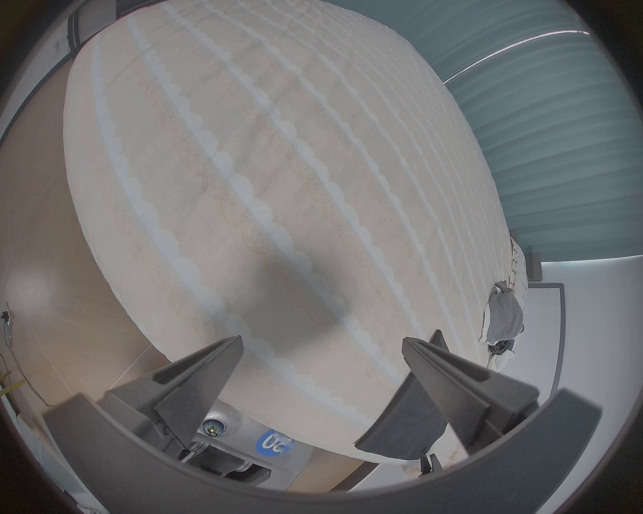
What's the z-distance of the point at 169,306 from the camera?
approximately 10.4cm
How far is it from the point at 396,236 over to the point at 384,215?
approximately 3.2cm
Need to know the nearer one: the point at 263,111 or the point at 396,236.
the point at 263,111
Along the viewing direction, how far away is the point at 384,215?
approximately 20.6cm
